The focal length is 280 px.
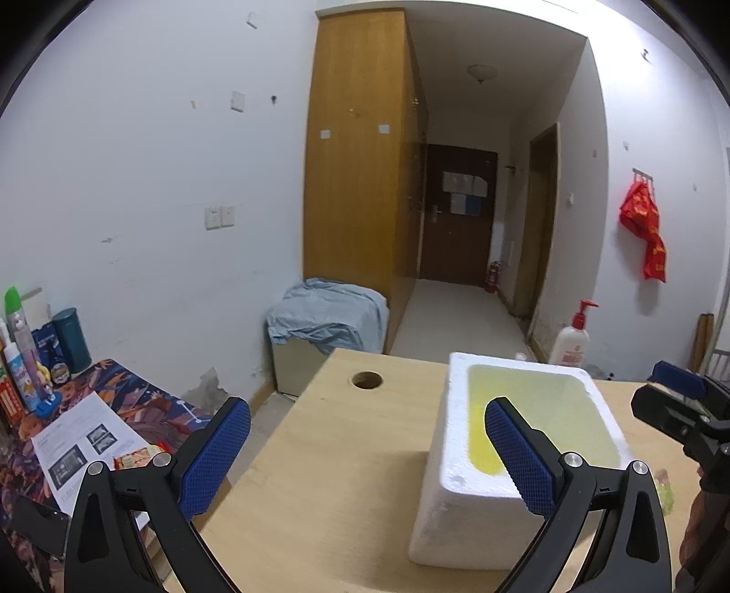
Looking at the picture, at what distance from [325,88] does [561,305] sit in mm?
2227

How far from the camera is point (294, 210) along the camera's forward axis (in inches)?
61.38

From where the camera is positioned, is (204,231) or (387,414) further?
(204,231)

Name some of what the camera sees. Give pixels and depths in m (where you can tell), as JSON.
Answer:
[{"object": "cloth-covered cabinet", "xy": [326, 319], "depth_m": 1.389}, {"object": "side desk", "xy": [114, 397]}, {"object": "wooden table", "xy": [346, 456], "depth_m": 0.352}]

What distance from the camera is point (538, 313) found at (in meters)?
2.18

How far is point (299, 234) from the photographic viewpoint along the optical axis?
1677mm

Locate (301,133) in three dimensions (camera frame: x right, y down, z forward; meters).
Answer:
(-0.399, -1.118, 1.413)

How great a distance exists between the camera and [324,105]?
4.517 ft

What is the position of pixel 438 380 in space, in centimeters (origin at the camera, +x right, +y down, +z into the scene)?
(14.1, 12.5, 53.2)

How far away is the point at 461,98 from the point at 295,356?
347.9 centimetres

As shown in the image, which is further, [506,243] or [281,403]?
[506,243]

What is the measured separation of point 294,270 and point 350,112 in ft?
3.50

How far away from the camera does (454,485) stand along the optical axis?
0.476 ft

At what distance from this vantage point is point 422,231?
3.96 metres

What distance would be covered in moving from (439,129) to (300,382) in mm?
3862

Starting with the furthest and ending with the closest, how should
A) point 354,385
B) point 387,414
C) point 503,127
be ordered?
point 503,127
point 354,385
point 387,414

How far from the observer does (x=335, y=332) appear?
1.34 m

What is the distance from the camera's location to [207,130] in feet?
2.50
